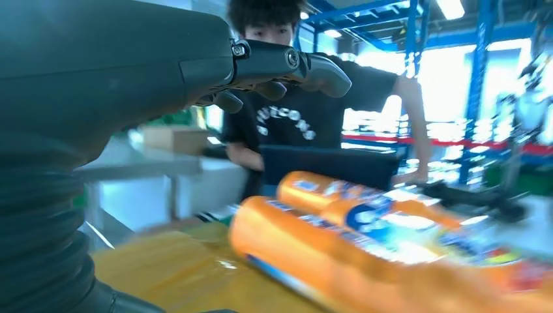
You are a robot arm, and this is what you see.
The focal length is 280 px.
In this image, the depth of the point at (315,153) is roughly 0.45 m.
